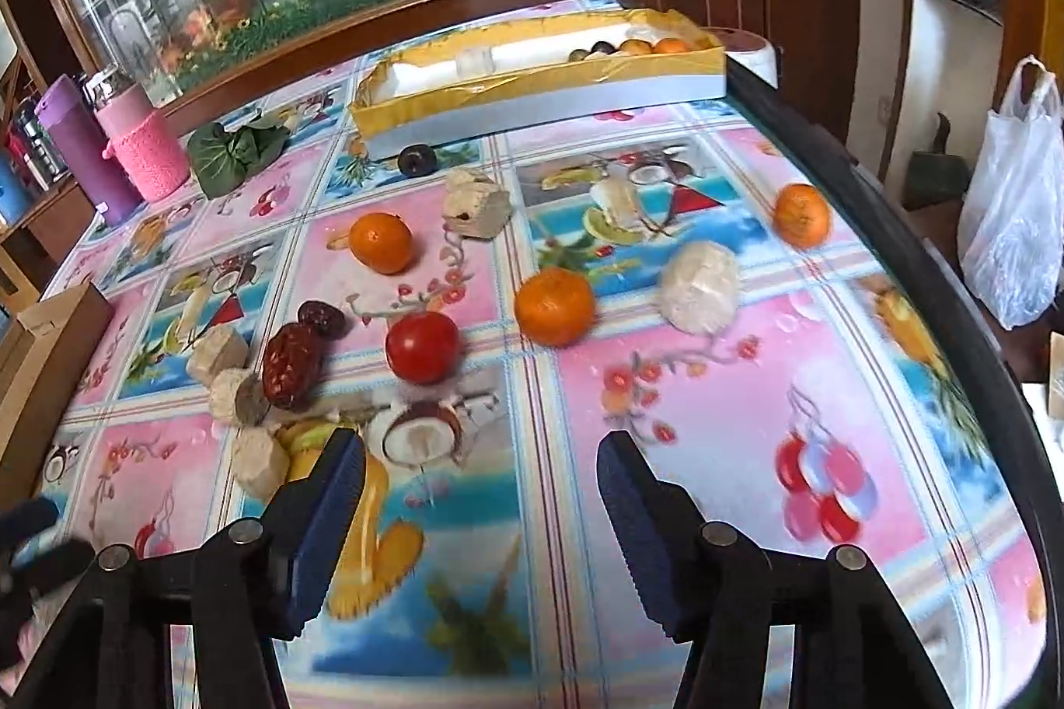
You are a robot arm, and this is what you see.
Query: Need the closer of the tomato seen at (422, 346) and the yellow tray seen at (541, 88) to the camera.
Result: The tomato
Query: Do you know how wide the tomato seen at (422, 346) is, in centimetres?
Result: 3 centimetres
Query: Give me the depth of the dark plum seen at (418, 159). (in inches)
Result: 12 inches
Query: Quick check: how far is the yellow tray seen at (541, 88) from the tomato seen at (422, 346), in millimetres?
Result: 220 millimetres
